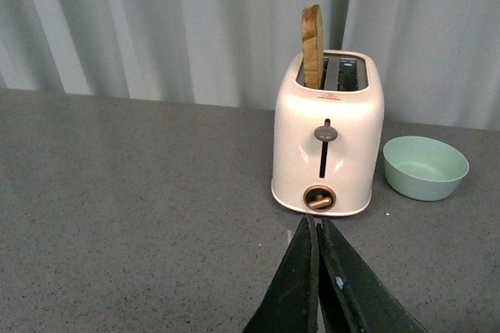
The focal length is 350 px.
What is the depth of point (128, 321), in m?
0.328
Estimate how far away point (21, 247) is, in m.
0.406
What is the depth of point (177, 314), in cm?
33.6
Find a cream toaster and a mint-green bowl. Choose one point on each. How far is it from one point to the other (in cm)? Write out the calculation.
Cream toaster: at (326, 146), depth: about 37.4 cm
Mint-green bowl: at (425, 166), depth: about 55.8 cm
Difference in the image plane: about 18.3 cm
Depth difference = 55.8 - 37.4 = 18.4 cm
Distance = sqrt(difference in the image plane^2 + depth difference^2) = sqrt(18.3^2 + 18.4^2) = 26.0 cm
